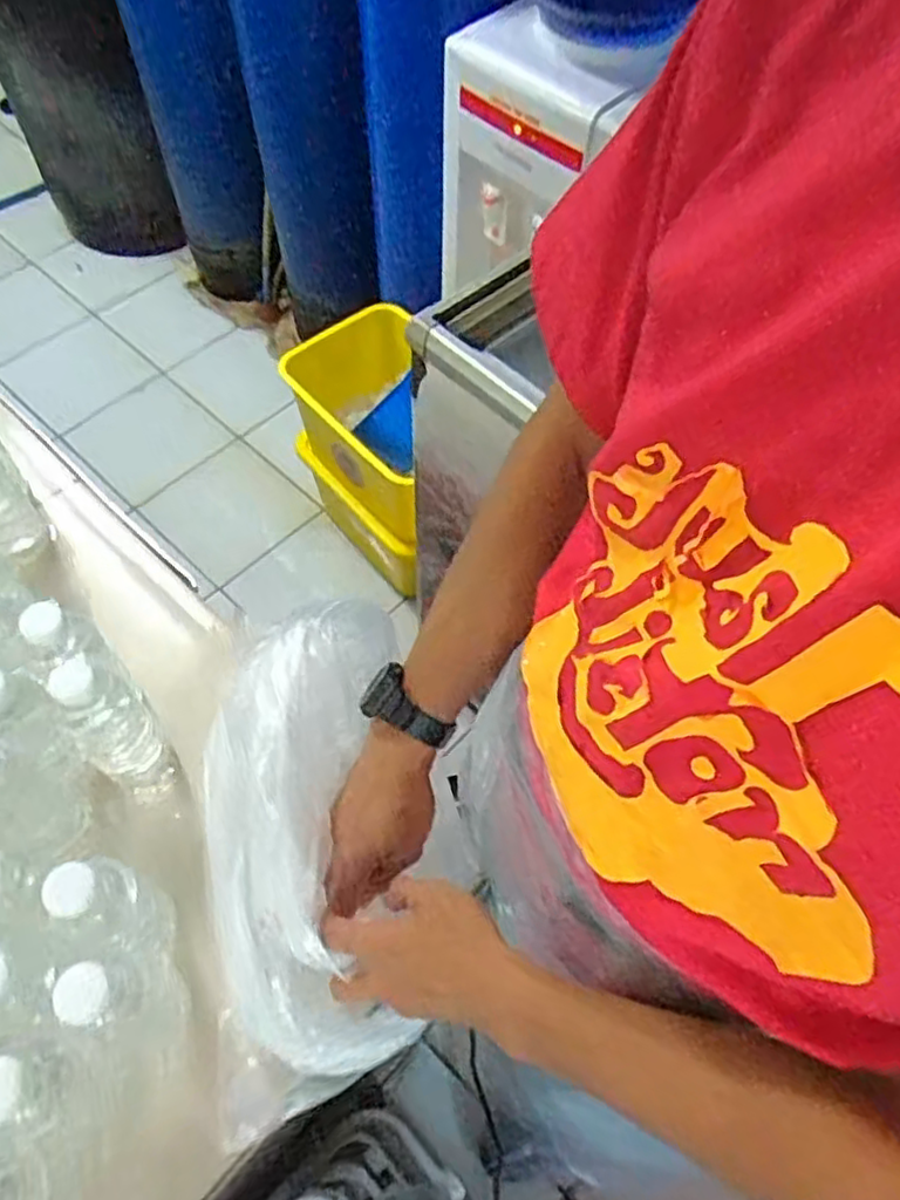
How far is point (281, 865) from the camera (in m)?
0.524
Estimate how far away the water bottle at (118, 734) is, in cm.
63.2
